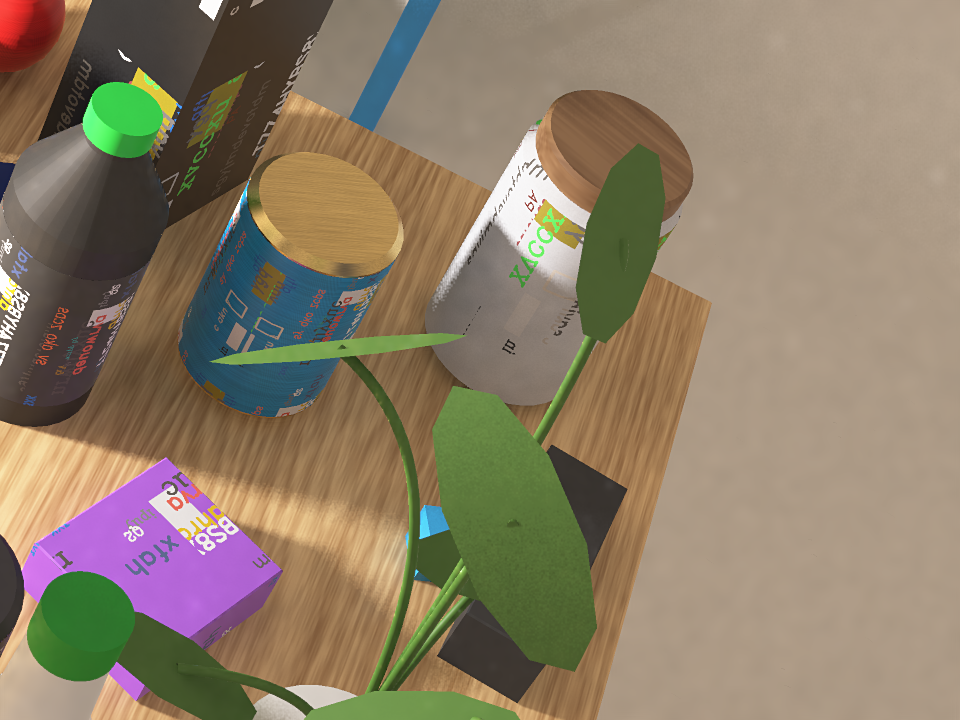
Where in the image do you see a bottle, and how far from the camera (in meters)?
(75, 252), 1.046 meters

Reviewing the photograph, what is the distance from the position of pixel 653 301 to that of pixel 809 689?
1072mm

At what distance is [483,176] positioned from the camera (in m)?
2.625

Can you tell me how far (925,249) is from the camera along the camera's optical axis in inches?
111.94

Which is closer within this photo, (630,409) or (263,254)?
(263,254)

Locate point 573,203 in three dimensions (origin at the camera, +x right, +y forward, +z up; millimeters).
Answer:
(43, 1160, 71)

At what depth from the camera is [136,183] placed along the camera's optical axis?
104.5 cm

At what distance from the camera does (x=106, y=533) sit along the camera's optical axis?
1069 millimetres

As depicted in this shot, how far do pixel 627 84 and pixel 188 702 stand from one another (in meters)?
1.984

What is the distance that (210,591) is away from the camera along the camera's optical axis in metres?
1.071

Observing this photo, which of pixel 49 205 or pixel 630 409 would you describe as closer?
pixel 49 205

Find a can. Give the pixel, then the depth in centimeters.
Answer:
[289, 280], 111.4 centimeters

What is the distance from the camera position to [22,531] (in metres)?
1.090

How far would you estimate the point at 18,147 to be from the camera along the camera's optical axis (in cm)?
123.6

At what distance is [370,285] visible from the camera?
3.703 ft

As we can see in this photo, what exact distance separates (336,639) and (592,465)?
7.51 inches

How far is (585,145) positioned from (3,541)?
0.356 meters

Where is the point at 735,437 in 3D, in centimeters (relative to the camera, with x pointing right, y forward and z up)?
(25.3, 252.3, -7.7)

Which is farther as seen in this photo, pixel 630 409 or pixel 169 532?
pixel 630 409
